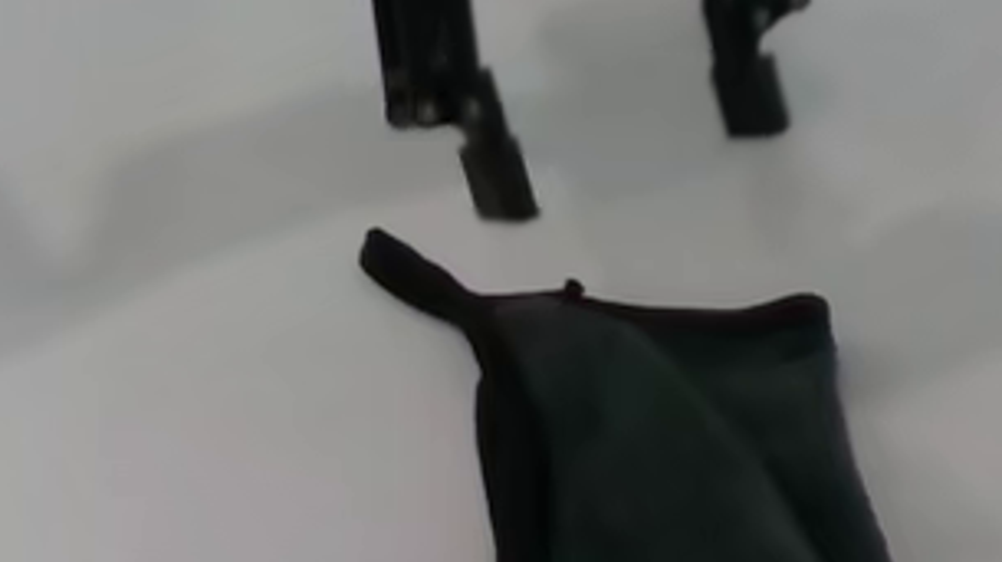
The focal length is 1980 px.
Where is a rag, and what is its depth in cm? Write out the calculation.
Location: (671, 501)
Opposite edges: (491, 524), (844, 407)
Apparent span = √((844 − 491)² + (524 − 407)²) = 372 px
Real span ≈ 8.4 cm
Depth = focal length × real span / apparent span = 1980 × 8.4 / 372 = 44.7 cm
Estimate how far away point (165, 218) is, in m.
0.537
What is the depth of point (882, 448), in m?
0.460
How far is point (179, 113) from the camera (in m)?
0.581
